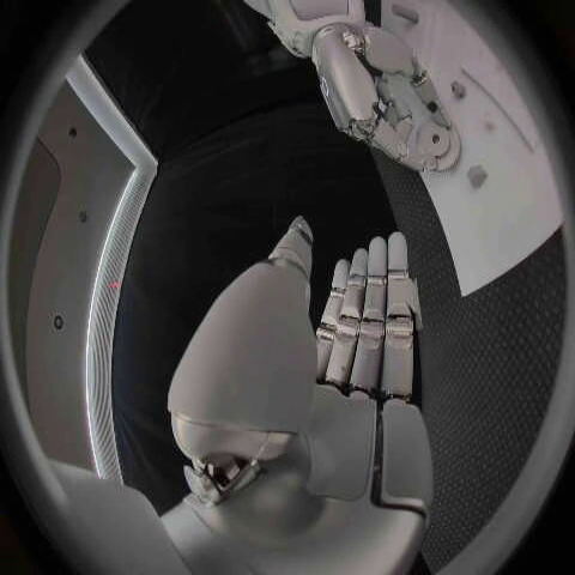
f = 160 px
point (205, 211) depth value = 880 mm
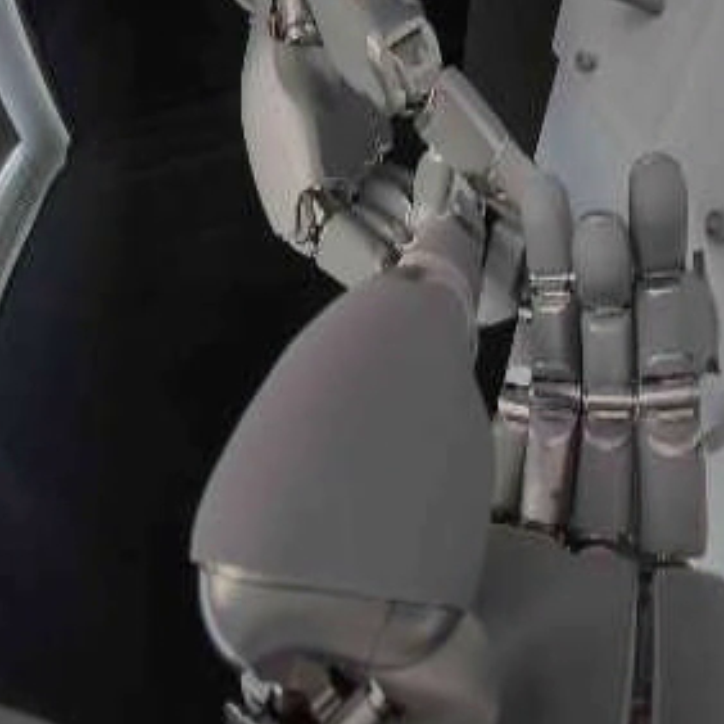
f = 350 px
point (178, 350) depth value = 832 mm
